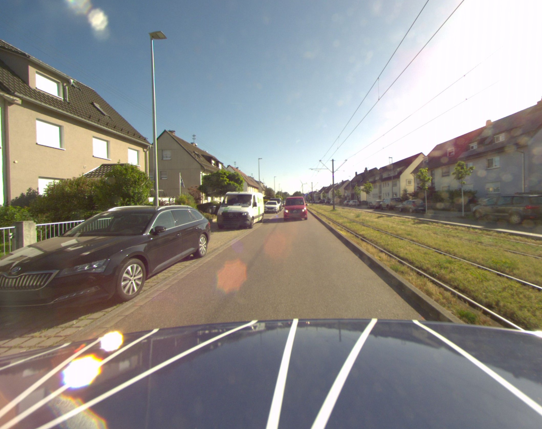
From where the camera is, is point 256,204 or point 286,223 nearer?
point 256,204

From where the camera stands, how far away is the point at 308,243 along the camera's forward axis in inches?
363

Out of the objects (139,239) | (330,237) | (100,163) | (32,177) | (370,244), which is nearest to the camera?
(139,239)

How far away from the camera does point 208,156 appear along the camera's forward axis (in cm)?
3692

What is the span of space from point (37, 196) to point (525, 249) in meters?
18.6

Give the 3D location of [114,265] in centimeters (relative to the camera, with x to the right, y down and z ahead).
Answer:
(-232, 76, 386)

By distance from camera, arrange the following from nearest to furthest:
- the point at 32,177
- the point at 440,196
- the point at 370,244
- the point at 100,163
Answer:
the point at 370,244
the point at 32,177
the point at 100,163
the point at 440,196

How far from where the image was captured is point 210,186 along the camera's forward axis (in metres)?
22.7

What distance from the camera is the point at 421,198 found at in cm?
2974

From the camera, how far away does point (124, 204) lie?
363 inches

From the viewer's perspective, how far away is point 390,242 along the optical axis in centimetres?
871

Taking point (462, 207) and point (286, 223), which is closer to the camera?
point (286, 223)

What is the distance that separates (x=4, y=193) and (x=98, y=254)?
36.1 feet

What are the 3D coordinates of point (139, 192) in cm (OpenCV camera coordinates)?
(-538, -94, 1036)

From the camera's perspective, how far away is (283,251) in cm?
773

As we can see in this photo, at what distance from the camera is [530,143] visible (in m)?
19.7

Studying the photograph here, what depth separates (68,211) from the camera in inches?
431

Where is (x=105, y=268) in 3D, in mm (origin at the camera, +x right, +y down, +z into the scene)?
(-2367, 767, 3729)

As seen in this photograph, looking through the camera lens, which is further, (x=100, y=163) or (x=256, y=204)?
(x=100, y=163)

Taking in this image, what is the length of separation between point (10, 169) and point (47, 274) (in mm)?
11338

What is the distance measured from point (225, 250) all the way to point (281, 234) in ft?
12.6

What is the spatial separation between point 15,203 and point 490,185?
3904cm

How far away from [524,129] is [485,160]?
14.7 ft
